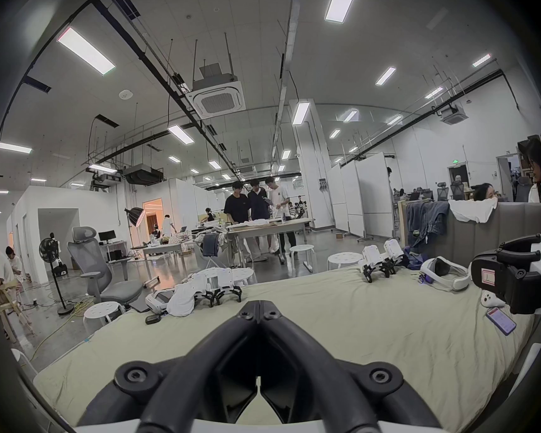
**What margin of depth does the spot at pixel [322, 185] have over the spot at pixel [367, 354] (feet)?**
Looks like 19.1 ft.

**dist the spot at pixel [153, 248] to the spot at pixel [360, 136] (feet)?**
Somewhere around 30.6 ft.

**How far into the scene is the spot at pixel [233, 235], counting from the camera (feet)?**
About 7.9 ft.

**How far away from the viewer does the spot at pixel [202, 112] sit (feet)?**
That's 10.5 ft.

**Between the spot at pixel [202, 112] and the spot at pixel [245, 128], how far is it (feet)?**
Around 13.7 ft, point to point.

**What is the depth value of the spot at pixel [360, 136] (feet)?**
I'd say 25.0 ft.

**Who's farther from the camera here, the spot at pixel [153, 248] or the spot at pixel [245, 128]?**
That would be the spot at pixel [245, 128].

